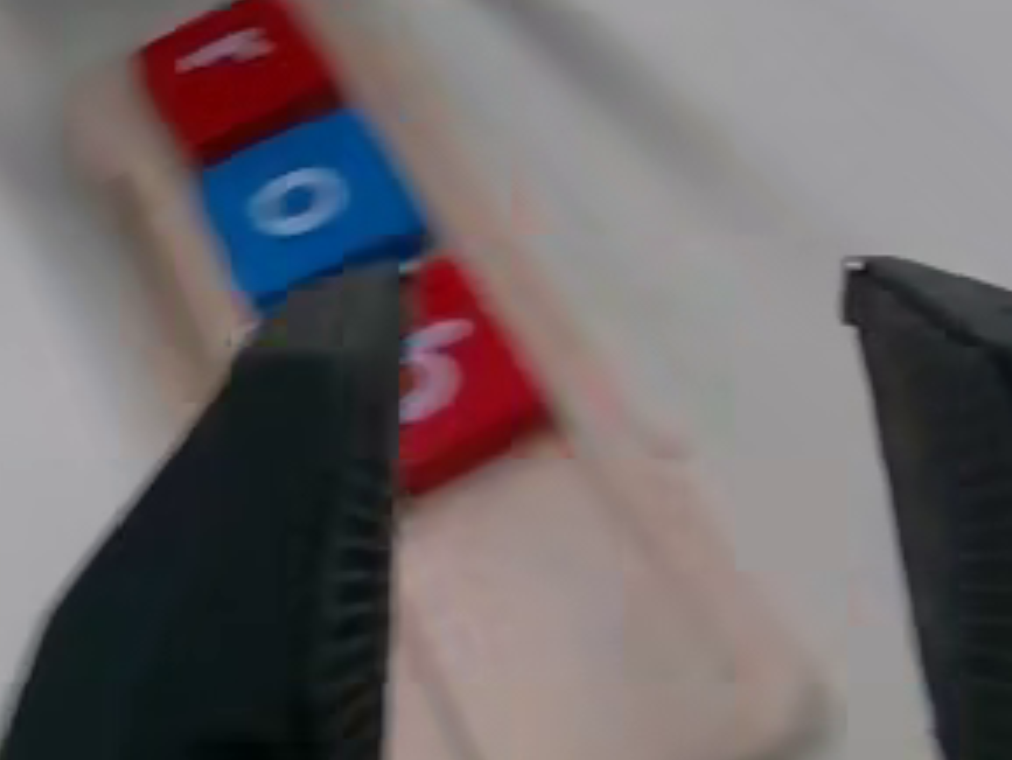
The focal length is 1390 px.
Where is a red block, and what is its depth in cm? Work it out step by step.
Position in the image: (236, 75)
Opposite edges: (157, 118), (314, 39)
Size in pixels = sqrt((314 - 157)^2 + (118 - 39)^2) = 176 px
True size: about 2.9 cm
Distance = focal length * true size / size in pixels = 1390 * 2.9 / 176 = 22.9 cm
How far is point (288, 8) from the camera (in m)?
0.240
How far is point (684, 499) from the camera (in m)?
0.191
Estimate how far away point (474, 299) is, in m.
0.204
